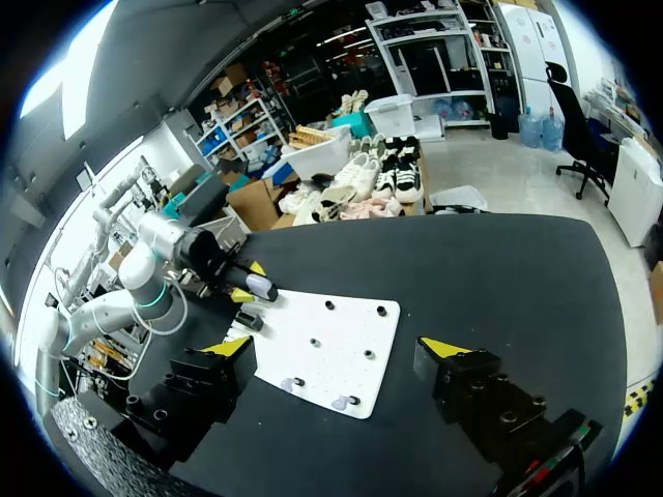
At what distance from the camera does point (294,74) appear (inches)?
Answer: about 102.7 inches
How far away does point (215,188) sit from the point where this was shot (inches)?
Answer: about 52.8 inches
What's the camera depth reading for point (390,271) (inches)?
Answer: about 13.0 inches
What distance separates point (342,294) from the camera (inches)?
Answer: about 13.4 inches
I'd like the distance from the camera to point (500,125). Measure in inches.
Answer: about 65.6 inches
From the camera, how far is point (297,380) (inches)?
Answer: about 9.7 inches
